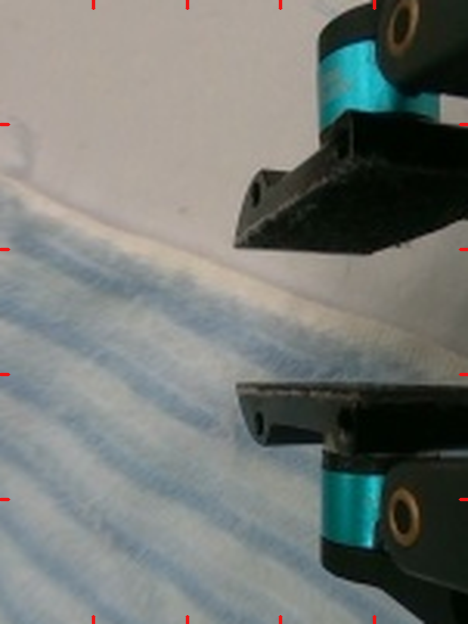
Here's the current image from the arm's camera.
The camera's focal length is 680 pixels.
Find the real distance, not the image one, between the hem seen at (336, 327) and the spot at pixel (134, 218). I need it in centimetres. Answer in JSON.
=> {"result_cm": 6.1}
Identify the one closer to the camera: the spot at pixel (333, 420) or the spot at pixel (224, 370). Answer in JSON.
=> {"result": "spot at pixel (333, 420)"}
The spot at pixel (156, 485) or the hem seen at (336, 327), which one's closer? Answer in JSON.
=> {"result": "hem seen at (336, 327)"}
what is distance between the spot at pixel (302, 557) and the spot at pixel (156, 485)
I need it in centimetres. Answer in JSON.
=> {"result_cm": 4.1}
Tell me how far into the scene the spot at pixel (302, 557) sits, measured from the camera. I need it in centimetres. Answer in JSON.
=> {"result_cm": 13.1}
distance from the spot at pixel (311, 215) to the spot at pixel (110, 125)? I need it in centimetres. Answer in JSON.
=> {"result_cm": 9.7}
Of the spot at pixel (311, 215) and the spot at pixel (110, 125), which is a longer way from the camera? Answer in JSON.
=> {"result": "spot at pixel (110, 125)"}
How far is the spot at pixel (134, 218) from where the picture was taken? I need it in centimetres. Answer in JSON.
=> {"result_cm": 16.7}
